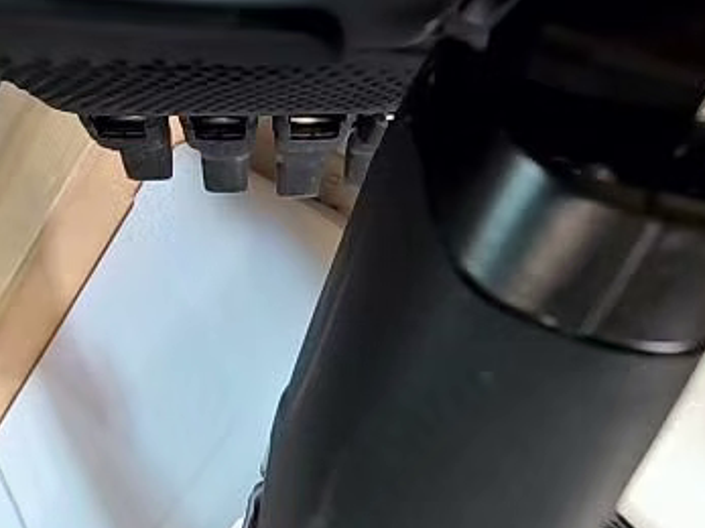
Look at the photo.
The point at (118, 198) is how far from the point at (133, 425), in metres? Around 0.185 metres
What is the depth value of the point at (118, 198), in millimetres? Around 499 millimetres
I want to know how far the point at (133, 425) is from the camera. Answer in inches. Around 18.4 inches
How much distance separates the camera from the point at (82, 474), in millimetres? Around 488 millimetres
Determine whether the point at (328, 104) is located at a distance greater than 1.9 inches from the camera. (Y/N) Y
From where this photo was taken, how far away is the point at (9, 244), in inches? Around 19.2 inches
